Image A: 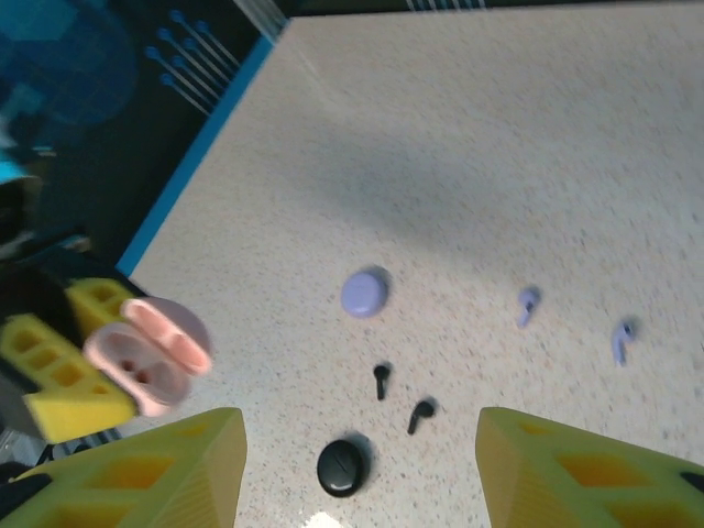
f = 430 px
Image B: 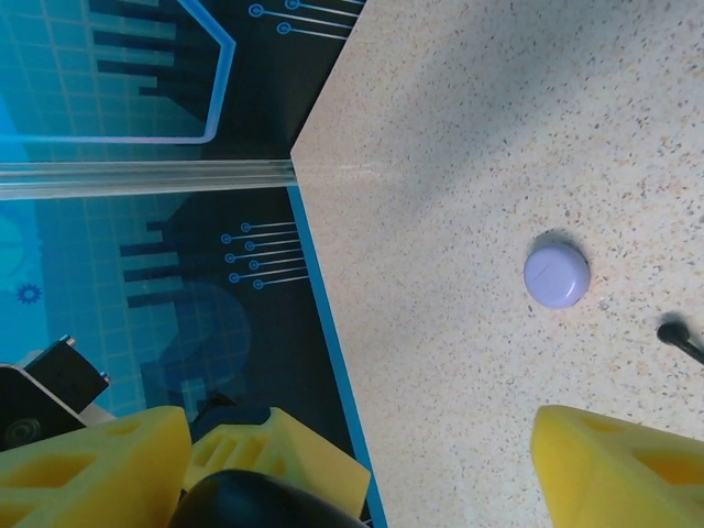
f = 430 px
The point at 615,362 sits 300mm from the camera.
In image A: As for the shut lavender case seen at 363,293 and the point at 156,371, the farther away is the shut lavender case seen at 363,293.
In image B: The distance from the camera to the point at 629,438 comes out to 73mm.
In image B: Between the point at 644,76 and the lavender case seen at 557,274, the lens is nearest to the point at 644,76.
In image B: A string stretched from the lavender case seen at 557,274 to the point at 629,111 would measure 116mm.
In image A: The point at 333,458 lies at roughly 385mm from the camera.
